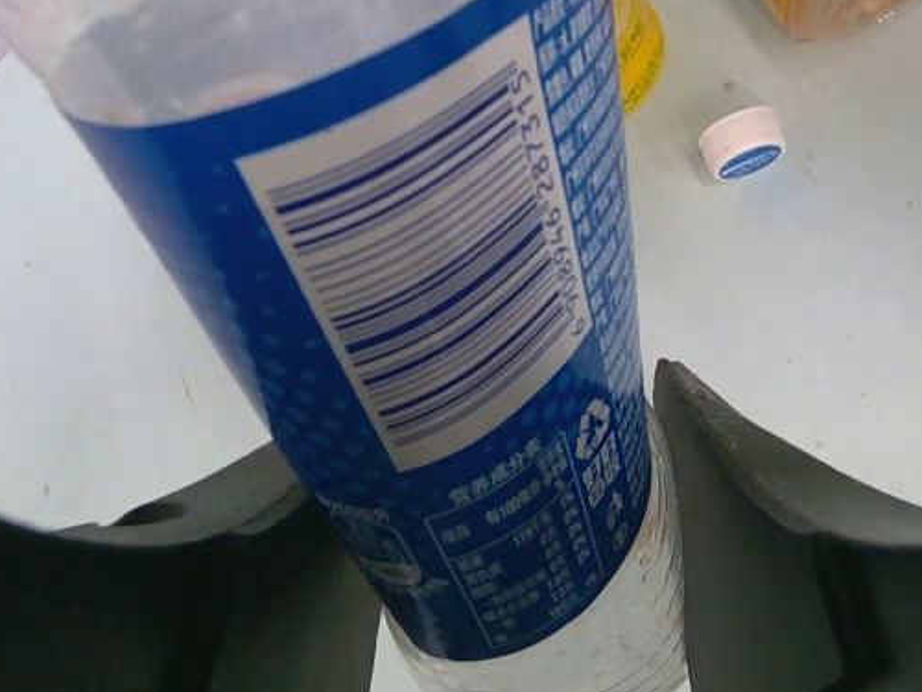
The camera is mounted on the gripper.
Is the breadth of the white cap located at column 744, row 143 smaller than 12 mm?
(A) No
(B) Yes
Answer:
A
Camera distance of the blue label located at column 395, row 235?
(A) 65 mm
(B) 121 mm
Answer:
A
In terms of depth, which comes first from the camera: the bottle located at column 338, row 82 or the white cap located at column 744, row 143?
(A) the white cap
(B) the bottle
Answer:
B
